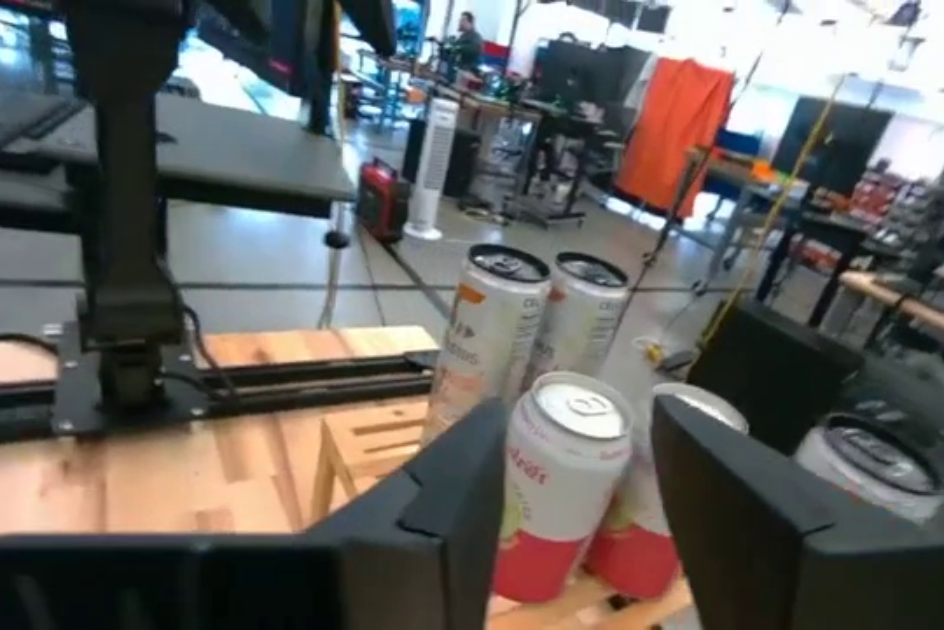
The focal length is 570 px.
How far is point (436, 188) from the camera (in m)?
3.949
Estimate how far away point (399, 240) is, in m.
3.793
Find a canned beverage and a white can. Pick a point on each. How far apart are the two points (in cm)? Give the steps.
Canned beverage: pixel (574, 417), depth ≈ 28.8 cm
White can: pixel (590, 294), depth ≈ 36.8 cm
Gap in the image plane ≈ 6.8 cm
Depth gap = 36.8 - 28.8 = 8.0 cm
Distance = sqrt(gap in the image plane^2 + depth gap^2) = sqrt(6.8^2 + 8.0^2) = 10.5 cm
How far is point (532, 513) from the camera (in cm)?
28.9
